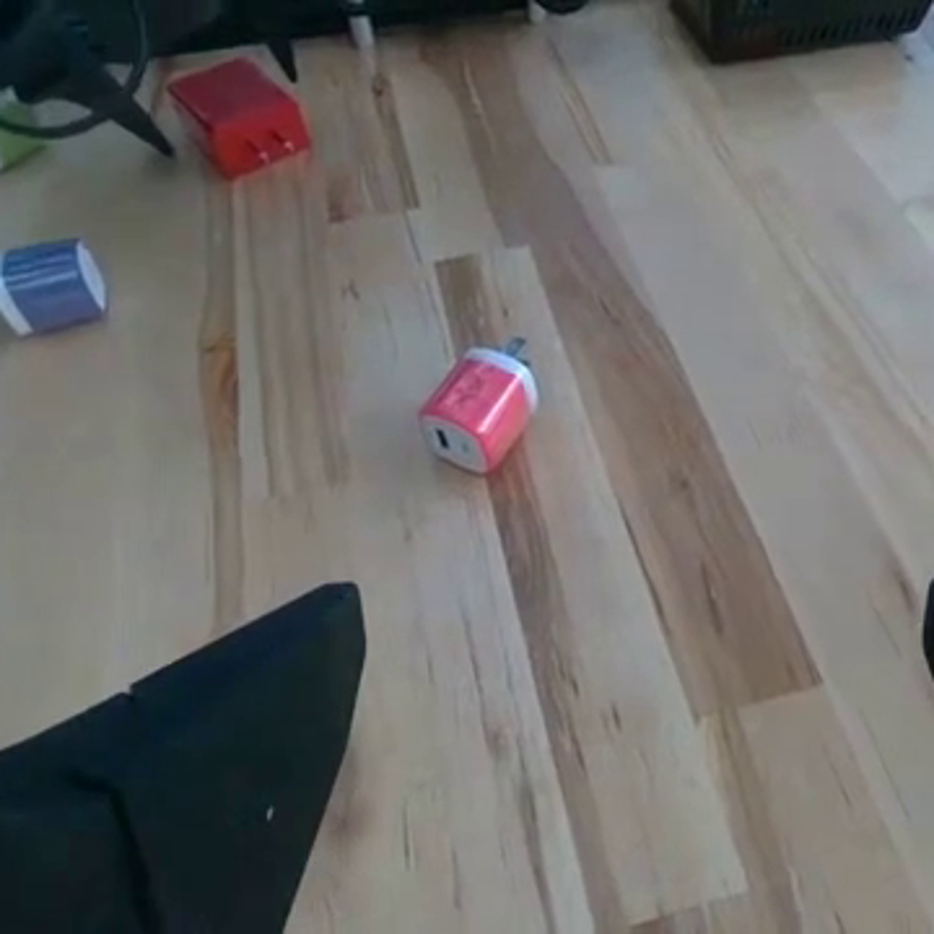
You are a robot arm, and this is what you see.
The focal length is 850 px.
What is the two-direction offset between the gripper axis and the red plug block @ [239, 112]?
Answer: left: 0.177 m, up: 0.072 m
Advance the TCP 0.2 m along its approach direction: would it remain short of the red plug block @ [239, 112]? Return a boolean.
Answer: true
